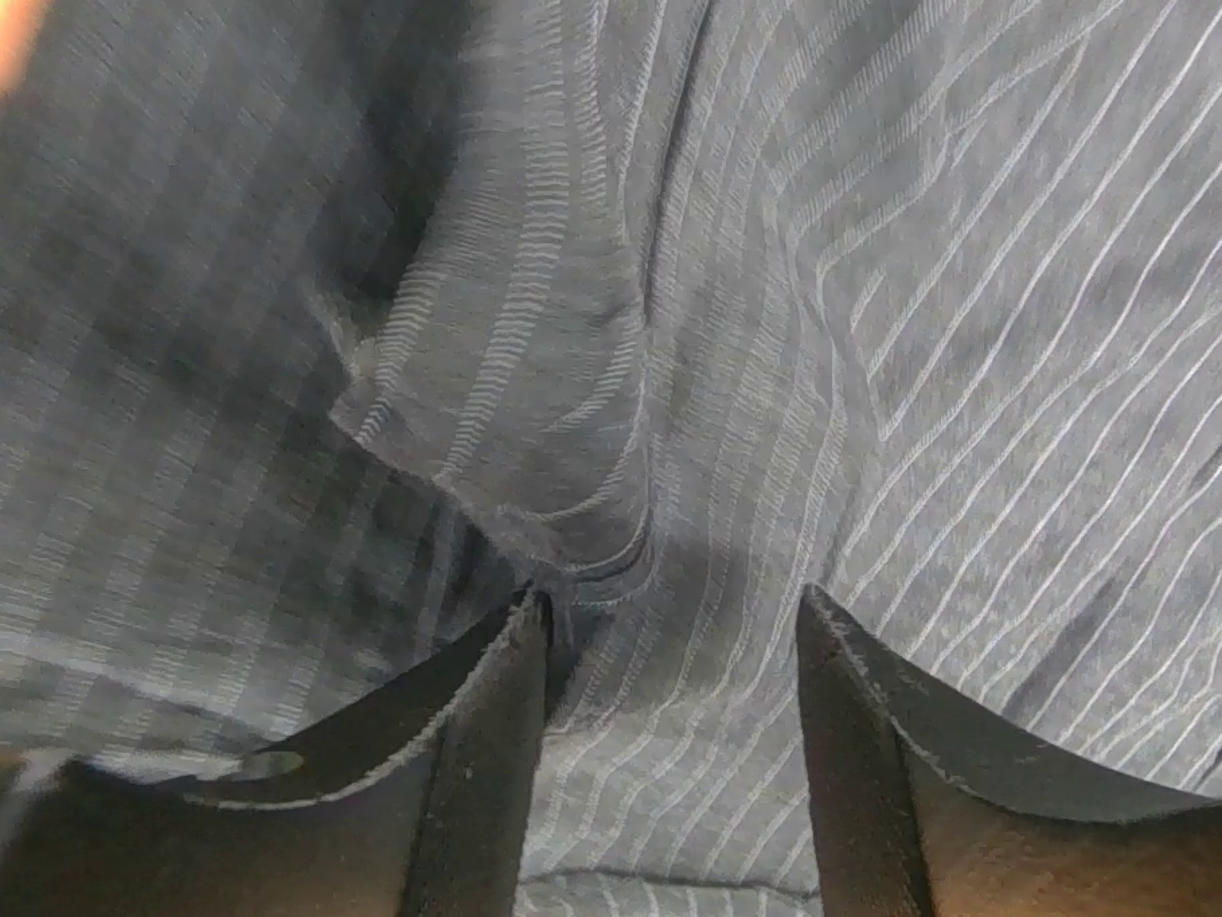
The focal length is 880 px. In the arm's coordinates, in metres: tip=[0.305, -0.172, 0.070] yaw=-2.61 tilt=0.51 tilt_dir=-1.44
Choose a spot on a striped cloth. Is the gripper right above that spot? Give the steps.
Striped cloth: at (961, 307)
Where the gripper would land: (623, 483)
Gap right in the picture ≈ 0.078 m
Gap up in the picture ≈ 0.038 m
Picture right, in the arm's axes = (cos(yaw), sin(yaw)) = (cos(-2.61), sin(-2.61)) = (-0.862, -0.507)
Picture up, in the arm's axes = (-sin(yaw), cos(yaw)) = (0.507, -0.862)
Move = gap right * picture right + gap up * picture up = 0.078 * (-0.862, -0.507) + 0.038 * (0.507, -0.862) = (-0.048, -0.072) m
New position = tip + move = (0.305, -0.172) + (-0.048, -0.072) = (0.257, -0.244) m
Distance to move = sqrt((-0.048)^2 + (-0.072)^2) = 0.087 m
Lined up (within 0.02 m)? 0.087 >= 0.02, so no
